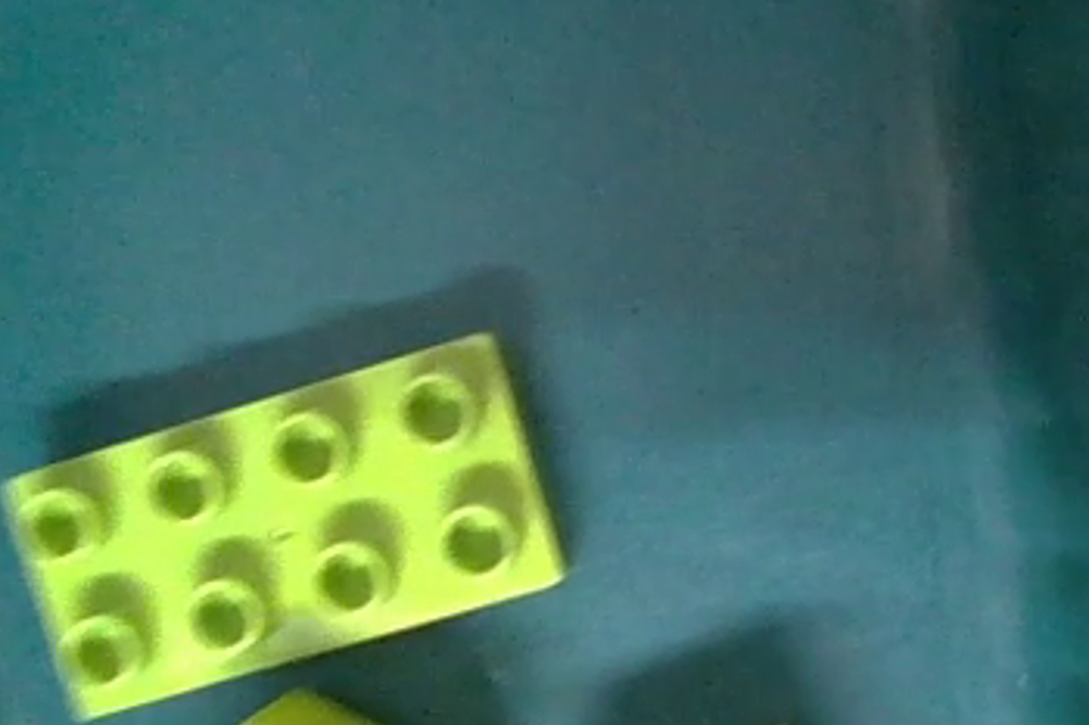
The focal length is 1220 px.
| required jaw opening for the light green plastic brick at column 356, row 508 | 0.03 m |
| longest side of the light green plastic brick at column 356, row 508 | 0.06 m |
